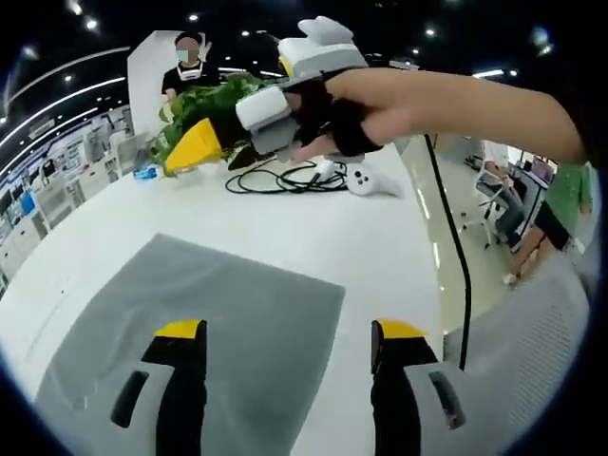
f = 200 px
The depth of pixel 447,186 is 2.585 m.
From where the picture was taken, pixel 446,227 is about 1.768 m away.
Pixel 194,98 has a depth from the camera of 0.373 m.
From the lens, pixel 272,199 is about 0.411 m away.
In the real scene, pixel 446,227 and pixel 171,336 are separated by 2.410 m, point to point.
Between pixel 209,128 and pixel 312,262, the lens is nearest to pixel 209,128.
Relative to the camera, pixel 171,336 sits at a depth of 0.078 m.
